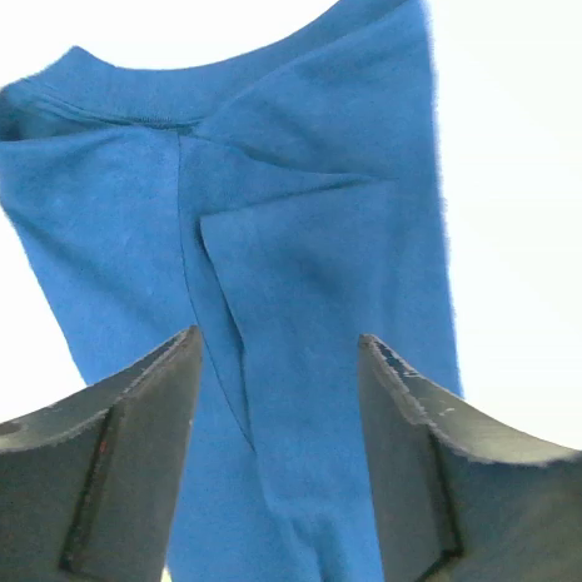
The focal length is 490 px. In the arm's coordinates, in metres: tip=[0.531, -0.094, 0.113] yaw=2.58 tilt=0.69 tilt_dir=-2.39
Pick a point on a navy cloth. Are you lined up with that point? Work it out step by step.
Navy cloth: at (247, 197)
Going straight down, the gripper lands at: (246, 279)
Error right in the picture ≈ 0.000 m
Error up in the picture ≈ 0.039 m
Picture right, in the arm's axes = (cos(yaw), sin(yaw)) = (cos(2.58), sin(2.58)) = (-0.846, 0.533)
Picture up, in the arm's axes = (-sin(yaw), cos(yaw)) = (-0.533, -0.846)
Move = error right × picture right + error up × picture up = 0.000 × (-0.846, 0.533) + 0.039 × (-0.533, -0.846) = (-0.021, -0.033) m
Target = tip + move = (0.531, -0.094) + (-0.021, -0.033) = (0.510, -0.127) m
Length of the move = √((-0.021)² + (-0.033)²) = 0.039 m
Lined up (within 0.02 m)? 0.039 ≥ 0.02, so no
